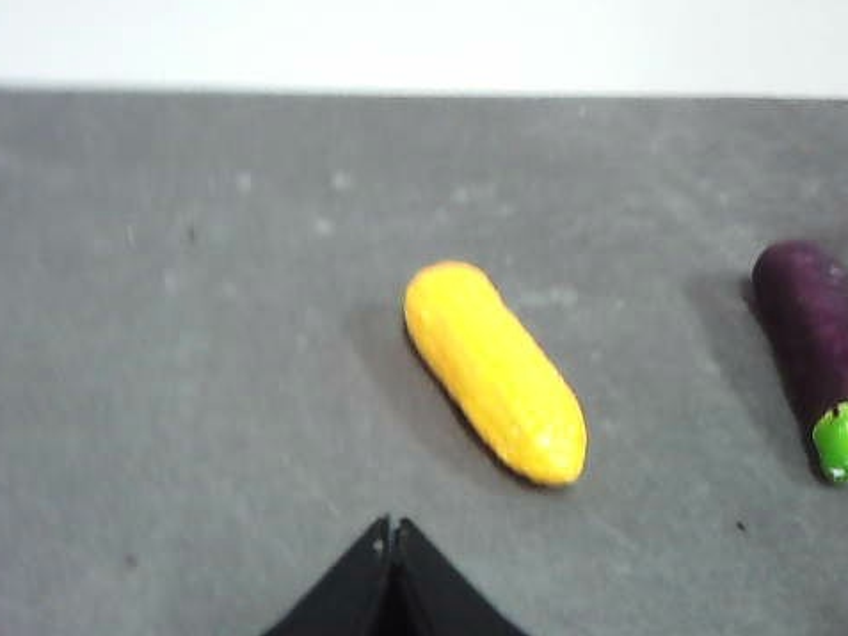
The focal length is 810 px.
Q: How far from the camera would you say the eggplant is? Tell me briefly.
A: Roughly 35.0 centimeters.
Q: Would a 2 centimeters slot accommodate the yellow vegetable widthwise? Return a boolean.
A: false
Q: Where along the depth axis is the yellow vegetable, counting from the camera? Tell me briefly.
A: I'd say 31.7 centimeters.
